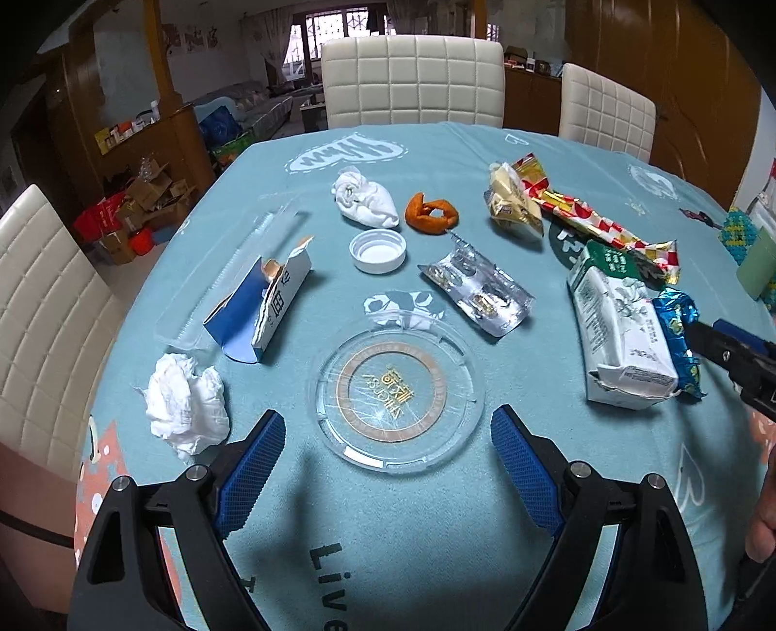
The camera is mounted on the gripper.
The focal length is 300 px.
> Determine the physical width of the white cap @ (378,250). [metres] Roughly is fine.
0.04
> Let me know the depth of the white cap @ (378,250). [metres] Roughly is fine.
0.21
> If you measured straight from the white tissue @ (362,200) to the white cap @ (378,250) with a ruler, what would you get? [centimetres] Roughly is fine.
6
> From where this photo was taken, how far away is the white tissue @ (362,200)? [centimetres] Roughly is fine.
24
